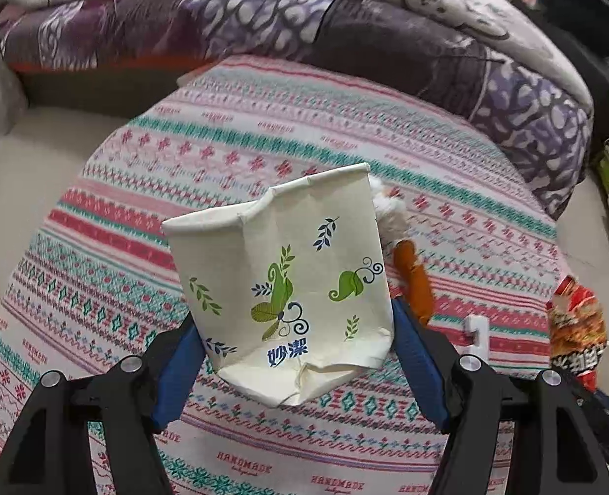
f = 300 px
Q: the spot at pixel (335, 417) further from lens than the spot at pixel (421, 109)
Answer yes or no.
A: No
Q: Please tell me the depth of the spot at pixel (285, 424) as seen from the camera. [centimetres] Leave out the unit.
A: 19.6
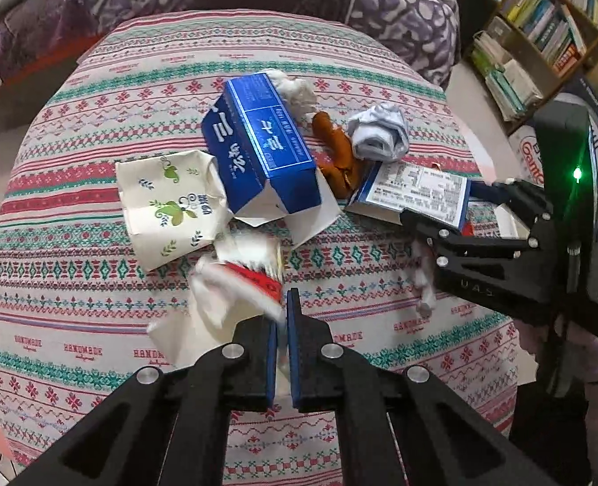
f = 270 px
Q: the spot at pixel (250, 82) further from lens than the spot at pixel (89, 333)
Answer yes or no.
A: Yes
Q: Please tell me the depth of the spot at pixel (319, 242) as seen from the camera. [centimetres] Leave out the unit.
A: 22.7
